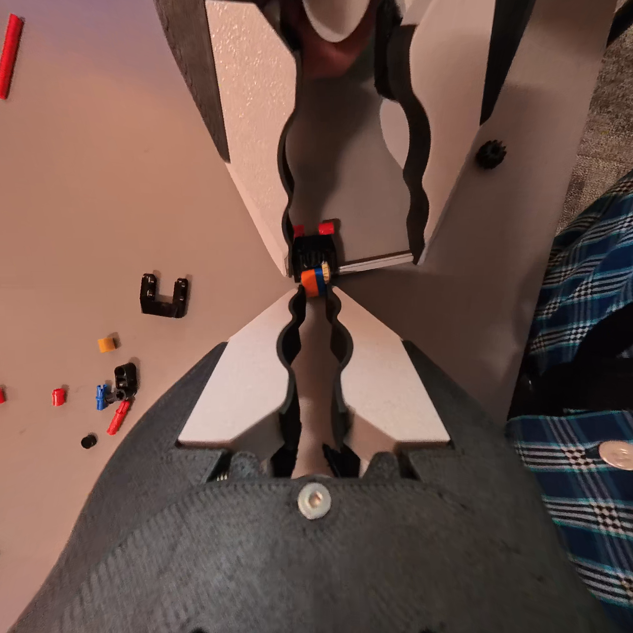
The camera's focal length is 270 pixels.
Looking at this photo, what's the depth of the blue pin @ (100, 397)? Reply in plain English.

Depth: 0.161 m.

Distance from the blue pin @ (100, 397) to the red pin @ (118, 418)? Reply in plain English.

Around 0.017 m, point to point.

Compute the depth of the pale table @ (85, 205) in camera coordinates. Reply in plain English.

That's 0.162 m.

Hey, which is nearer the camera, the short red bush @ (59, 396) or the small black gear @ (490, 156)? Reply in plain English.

The small black gear.

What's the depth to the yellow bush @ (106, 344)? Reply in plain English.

It's roughly 0.158 m from the lens.

